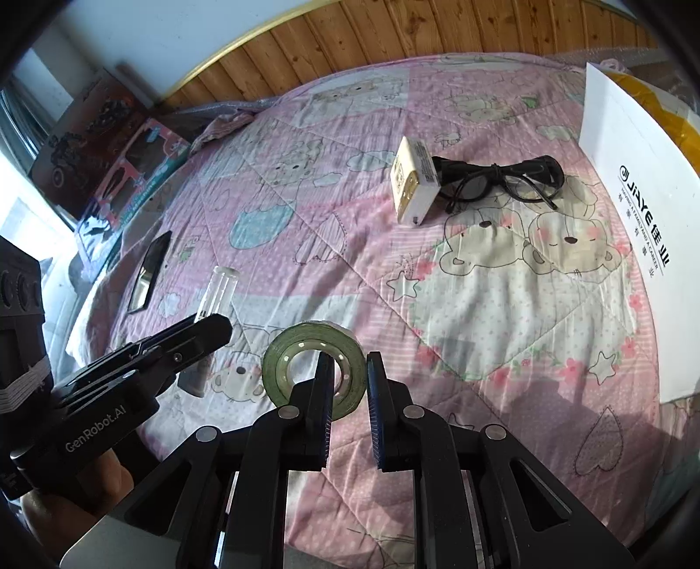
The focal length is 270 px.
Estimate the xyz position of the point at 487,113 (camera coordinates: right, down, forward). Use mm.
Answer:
(198, -249, 281)

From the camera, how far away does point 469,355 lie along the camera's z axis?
17.4 centimetres

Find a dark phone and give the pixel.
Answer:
[148, 271]

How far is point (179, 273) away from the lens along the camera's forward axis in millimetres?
370

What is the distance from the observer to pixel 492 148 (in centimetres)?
24.9

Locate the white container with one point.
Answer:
[634, 197]

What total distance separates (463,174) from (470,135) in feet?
0.320

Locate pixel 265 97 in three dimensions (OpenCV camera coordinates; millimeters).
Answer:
(-223, -532, 583)

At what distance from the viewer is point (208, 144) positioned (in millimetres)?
567

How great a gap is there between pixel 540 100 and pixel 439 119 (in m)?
0.194

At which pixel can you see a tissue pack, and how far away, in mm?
(413, 179), 202 mm

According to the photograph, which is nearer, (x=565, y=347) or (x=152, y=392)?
(x=152, y=392)

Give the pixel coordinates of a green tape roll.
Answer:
[280, 363]

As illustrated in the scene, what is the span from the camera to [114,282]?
0.439 meters

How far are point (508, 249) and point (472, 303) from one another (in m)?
0.060

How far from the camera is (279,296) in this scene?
10.40 inches

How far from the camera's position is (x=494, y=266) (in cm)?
19.4

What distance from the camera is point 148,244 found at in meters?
0.490

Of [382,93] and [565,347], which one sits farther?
[382,93]

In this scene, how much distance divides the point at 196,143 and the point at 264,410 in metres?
0.663

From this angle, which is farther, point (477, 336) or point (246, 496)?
point (477, 336)
